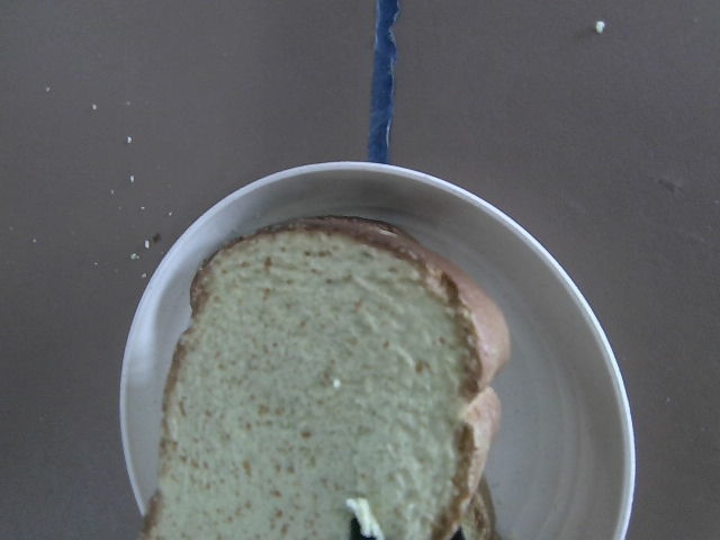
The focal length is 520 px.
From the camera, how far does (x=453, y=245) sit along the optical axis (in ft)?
0.667

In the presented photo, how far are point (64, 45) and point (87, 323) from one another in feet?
0.483

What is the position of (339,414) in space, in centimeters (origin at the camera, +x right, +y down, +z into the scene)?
(-0.7, 4.4, 15.5)

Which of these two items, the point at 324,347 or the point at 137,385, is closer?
the point at 324,347

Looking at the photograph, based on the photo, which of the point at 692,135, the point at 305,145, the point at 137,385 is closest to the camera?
the point at 692,135

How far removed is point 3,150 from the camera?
290 mm

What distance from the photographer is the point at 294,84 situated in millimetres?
228

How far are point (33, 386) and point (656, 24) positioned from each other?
33.6 centimetres

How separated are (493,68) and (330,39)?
0.233 ft

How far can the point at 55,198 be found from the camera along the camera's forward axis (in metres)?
0.277

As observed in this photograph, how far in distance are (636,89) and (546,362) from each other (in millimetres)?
103

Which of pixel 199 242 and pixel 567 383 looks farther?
pixel 199 242

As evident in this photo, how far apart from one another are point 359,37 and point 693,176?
0.138 m

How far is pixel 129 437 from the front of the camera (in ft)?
0.845

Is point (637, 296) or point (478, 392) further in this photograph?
point (637, 296)

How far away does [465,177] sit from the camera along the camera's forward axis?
20.3 cm

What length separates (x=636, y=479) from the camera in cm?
18.4

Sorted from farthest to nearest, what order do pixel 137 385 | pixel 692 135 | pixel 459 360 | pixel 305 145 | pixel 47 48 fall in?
pixel 47 48, pixel 137 385, pixel 305 145, pixel 692 135, pixel 459 360

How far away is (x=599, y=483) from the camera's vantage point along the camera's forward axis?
18.6 cm

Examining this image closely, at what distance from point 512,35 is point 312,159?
0.305 ft

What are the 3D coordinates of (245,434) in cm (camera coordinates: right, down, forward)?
(-3.7, 5.3, 16.6)

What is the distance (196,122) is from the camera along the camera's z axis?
0.246m

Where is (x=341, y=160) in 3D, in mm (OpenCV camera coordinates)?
(-8, -46, 220)
